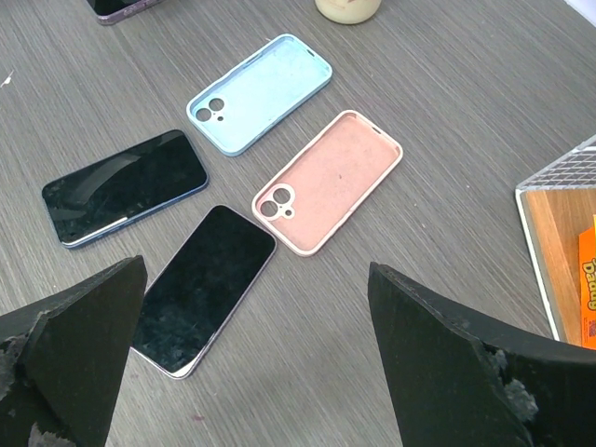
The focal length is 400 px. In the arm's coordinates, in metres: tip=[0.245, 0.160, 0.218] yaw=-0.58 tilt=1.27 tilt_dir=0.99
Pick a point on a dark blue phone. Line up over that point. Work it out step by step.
Dark blue phone: pixel (118, 190)
Going straight down, the gripper lands at: (251, 337)
Gap right in the picture ≈ -0.127 m
Gap up in the picture ≈ 0.131 m
Picture right, in the arm's axes = (cos(yaw), sin(yaw)) = (cos(-0.58), sin(-0.58)) = (0.836, -0.548)
Picture up, in the arm's axes = (-sin(yaw), cos(yaw)) = (0.548, 0.836)
Move = gap right · picture right + gap up · picture up = -0.127 · (0.836, -0.548) + 0.131 · (0.548, 0.836) = (-0.034, 0.179) m
Goal = tip + move = (0.245, 0.160) + (-0.034, 0.179) = (0.211, 0.339) m
Distance to move = √((-0.034)² + 0.179²) = 0.182 m
Lined up already (within 0.02 m)? 0.182 ≥ 0.02, so no
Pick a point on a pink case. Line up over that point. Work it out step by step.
Pink case: pixel (332, 174)
Going straight down, the gripper lands at: (251, 337)
Gap right in the picture ≈ 0.076 m
Gap up in the picture ≈ 0.151 m
Picture right, in the arm's axes = (cos(yaw), sin(yaw)) = (cos(-0.58), sin(-0.58)) = (0.836, -0.548)
Picture up, in the arm's axes = (-sin(yaw), cos(yaw)) = (0.548, 0.836)
Move = gap right · picture right + gap up · picture up = 0.076 · (0.836, -0.548) + 0.151 · (0.548, 0.836) = (0.146, 0.085) m
Goal = tip + move = (0.245, 0.160) + (0.146, 0.085) = (0.391, 0.245) m
Distance to move = √(0.146² + 0.085²) = 0.169 m
Lined up already (within 0.02 m)? 0.169 ≥ 0.02, so no
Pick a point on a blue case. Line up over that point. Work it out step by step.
Blue case: pixel (283, 74)
Going straight down, the gripper lands at: (251, 337)
Gap right in the picture ≈ 0.030 m
Gap up in the picture ≈ 0.270 m
Picture right, in the arm's axes = (cos(yaw), sin(yaw)) = (cos(-0.58), sin(-0.58)) = (0.836, -0.548)
Picture up, in the arm's axes = (-sin(yaw), cos(yaw)) = (0.548, 0.836)
Move = gap right · picture right + gap up · picture up = 0.030 · (0.836, -0.548) + 0.270 · (0.548, 0.836) = (0.173, 0.209) m
Goal = tip + move = (0.245, 0.160) + (0.173, 0.209) = (0.418, 0.369) m
Distance to move = √(0.173² + 0.209²) = 0.271 m
Lined up already (within 0.02 m)? 0.271 ≥ 0.02, so no
